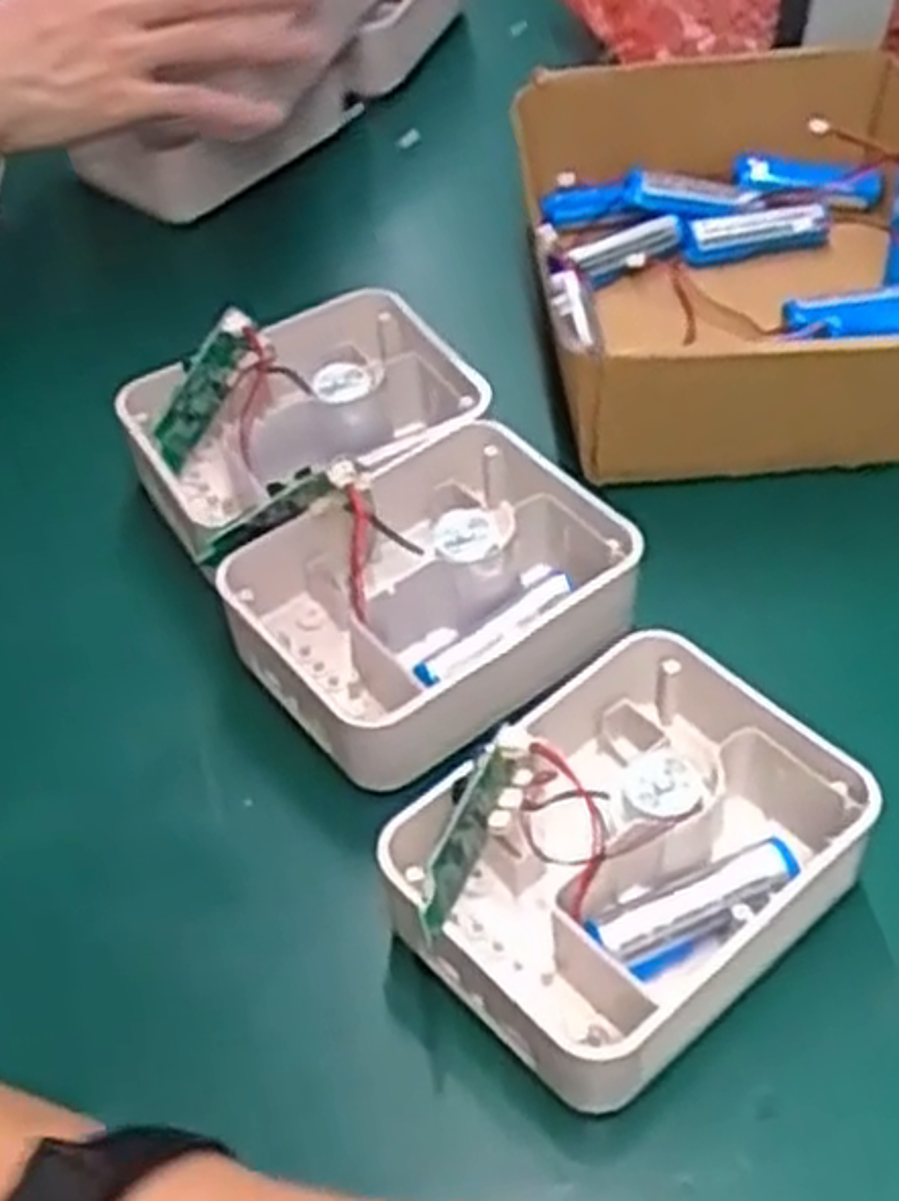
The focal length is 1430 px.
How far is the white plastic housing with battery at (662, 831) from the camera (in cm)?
44.1
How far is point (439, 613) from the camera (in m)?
0.492
